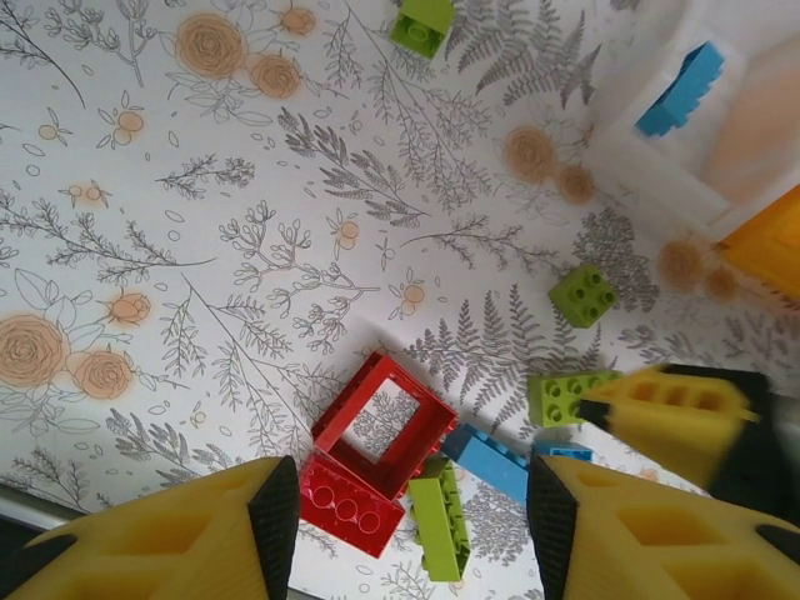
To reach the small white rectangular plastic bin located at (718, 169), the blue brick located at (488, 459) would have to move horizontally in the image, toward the right.
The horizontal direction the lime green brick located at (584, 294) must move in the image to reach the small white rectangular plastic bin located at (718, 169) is right.
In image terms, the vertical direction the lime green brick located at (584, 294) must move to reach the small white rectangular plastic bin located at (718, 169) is up.
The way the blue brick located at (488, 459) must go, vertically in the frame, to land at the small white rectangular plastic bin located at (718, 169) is up.
